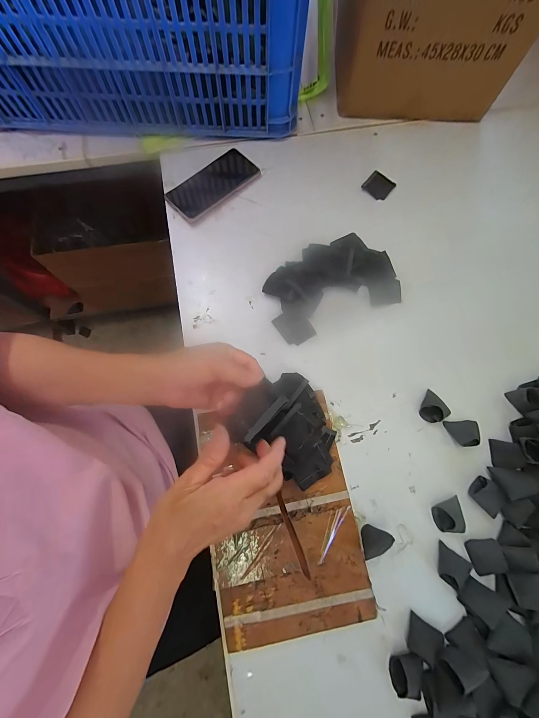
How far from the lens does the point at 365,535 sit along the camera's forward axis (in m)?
0.344

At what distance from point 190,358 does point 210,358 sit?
19 millimetres

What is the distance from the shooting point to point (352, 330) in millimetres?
434

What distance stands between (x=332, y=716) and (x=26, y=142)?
3.270ft

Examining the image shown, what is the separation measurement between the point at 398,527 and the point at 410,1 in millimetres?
743

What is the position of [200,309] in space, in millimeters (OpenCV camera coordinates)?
(-108, -78, 436)

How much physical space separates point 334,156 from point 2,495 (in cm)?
65.4

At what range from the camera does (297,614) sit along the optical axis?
12.81 inches

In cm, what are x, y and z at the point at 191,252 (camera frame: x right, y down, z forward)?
(-12.9, -17.7, 46.3)

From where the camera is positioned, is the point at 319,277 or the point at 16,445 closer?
the point at 16,445

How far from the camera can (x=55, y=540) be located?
0.212 m

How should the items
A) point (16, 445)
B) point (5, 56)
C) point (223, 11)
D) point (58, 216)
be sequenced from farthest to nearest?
point (58, 216)
point (5, 56)
point (223, 11)
point (16, 445)

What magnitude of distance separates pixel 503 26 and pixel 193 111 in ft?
1.649

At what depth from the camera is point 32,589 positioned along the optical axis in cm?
18.5

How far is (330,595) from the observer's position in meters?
0.331

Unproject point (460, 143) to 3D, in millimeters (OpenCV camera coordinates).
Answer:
(353, -397, 513)

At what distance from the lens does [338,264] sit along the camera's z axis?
0.432m

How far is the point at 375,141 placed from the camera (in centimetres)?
53.9

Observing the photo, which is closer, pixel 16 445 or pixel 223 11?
pixel 16 445

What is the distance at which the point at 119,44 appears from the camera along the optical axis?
16.64 inches

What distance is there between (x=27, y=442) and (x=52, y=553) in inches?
3.34

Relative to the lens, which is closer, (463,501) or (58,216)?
(463,501)

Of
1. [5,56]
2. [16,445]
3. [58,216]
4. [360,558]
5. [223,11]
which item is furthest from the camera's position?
[58,216]
